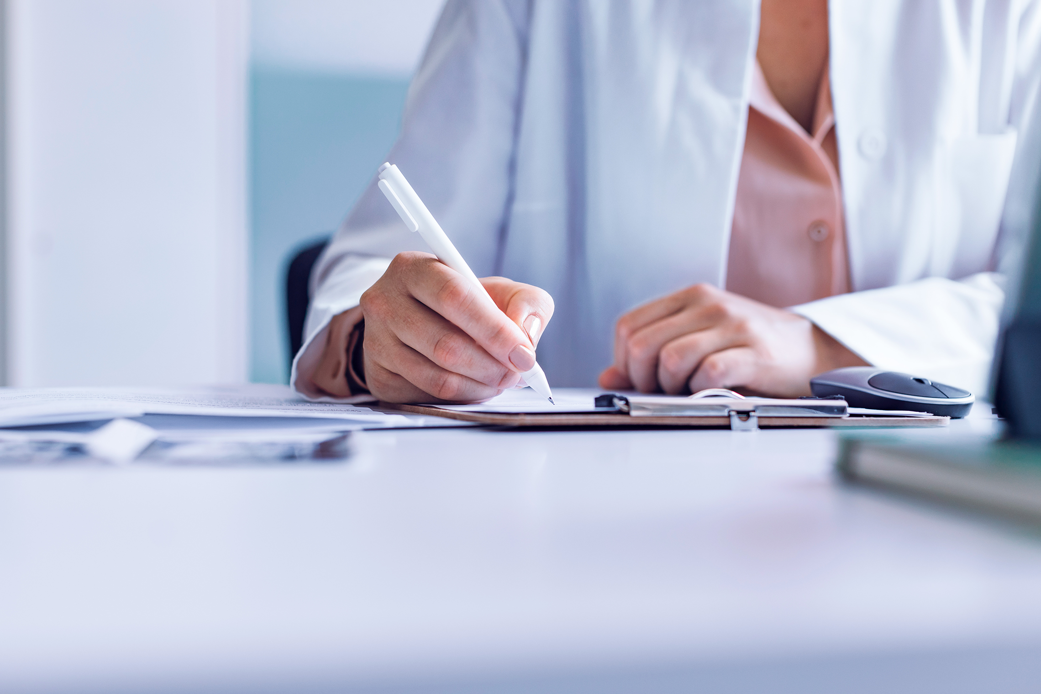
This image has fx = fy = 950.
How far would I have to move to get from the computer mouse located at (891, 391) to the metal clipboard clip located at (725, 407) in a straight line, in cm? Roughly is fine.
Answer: Best guess: 12 cm.
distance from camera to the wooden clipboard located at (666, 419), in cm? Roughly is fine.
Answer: It's roughly 42 cm from the lens.
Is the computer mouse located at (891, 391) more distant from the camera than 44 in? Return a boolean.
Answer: False
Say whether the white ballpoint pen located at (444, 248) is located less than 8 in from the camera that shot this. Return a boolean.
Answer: False
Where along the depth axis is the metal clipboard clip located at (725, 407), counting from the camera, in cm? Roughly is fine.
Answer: It's about 42 cm away.
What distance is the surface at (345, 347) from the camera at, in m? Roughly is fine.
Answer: The surface at (345, 347) sits about 0.63 m away.
